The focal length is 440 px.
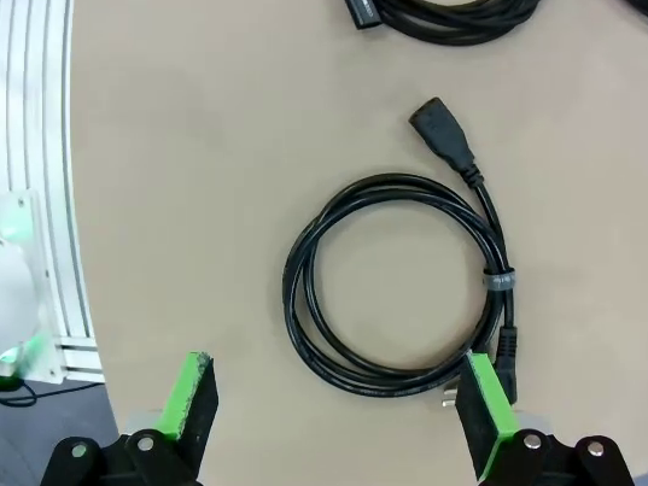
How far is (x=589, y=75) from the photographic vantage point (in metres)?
0.26

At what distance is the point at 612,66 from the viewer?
0.831 feet

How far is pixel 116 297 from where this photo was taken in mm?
294

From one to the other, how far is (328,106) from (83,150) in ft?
0.57

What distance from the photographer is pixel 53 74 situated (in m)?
0.40

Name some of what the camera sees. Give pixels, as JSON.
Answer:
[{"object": "small grey tie", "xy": [498, 279]}]

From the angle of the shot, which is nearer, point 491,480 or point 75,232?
point 491,480

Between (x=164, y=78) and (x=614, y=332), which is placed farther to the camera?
(x=614, y=332)

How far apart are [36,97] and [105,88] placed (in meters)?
0.24

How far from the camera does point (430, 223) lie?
0.916ft

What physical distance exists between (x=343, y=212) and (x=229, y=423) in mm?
184

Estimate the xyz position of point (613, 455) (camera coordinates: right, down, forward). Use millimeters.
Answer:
(73, 53, 83)

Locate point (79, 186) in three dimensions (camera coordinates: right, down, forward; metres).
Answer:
(-0.176, -0.042, 0.280)

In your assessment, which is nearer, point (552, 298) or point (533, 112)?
point (533, 112)

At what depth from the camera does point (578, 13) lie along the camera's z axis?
9.74 inches

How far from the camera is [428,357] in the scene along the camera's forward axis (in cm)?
29.7

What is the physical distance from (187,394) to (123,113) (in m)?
0.22

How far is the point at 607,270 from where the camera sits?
0.28 meters
